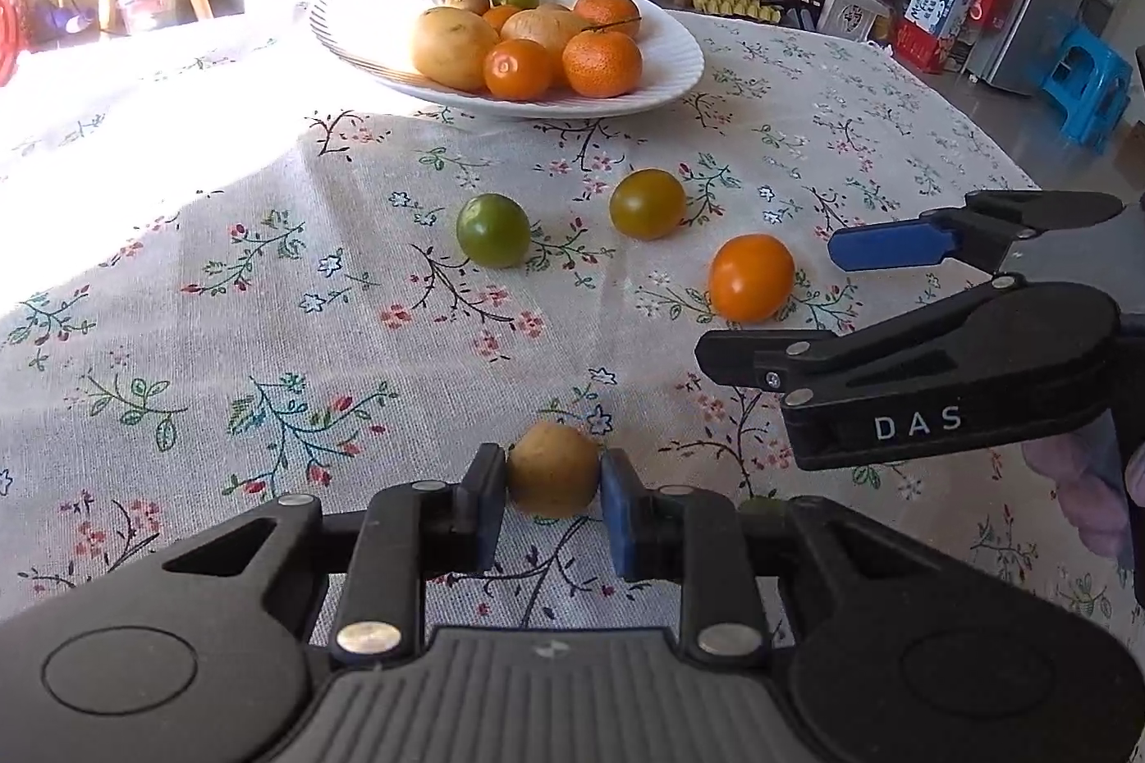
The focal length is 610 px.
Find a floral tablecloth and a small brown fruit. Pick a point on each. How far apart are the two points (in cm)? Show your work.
Floral tablecloth: at (160, 293), depth: about 18.0 cm
Small brown fruit: at (552, 482), depth: about 14.3 cm
Gap across the image: about 14.3 cm
Depth gap = 18.0 - 14.3 = 3.7 cm
Distance = sqrt(gap across the image^2 + depth gap^2) = sqrt(14.3^2 + 3.7^2) = 14.8 cm
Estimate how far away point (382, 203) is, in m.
0.231
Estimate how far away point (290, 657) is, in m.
0.054
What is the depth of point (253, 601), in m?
0.063
